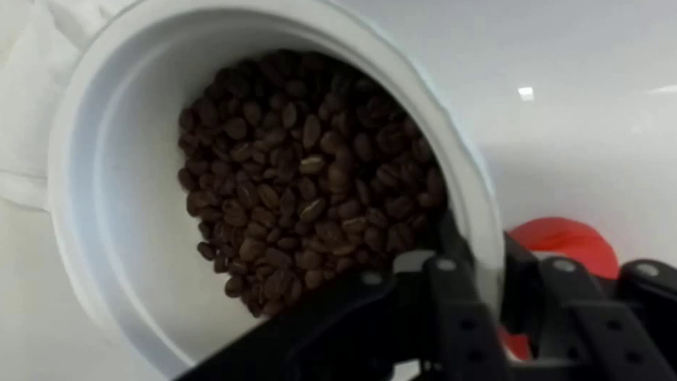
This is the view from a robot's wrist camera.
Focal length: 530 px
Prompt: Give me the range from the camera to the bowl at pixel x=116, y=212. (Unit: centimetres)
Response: 19.5 cm

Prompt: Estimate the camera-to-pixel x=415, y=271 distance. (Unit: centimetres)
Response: 13.4 cm

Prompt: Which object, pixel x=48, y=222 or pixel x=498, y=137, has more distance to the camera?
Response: pixel x=48, y=222

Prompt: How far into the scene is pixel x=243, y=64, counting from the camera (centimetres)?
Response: 18.0 cm

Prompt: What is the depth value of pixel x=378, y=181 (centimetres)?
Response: 17.0 cm

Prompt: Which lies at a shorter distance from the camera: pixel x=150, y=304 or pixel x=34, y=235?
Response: pixel x=150, y=304

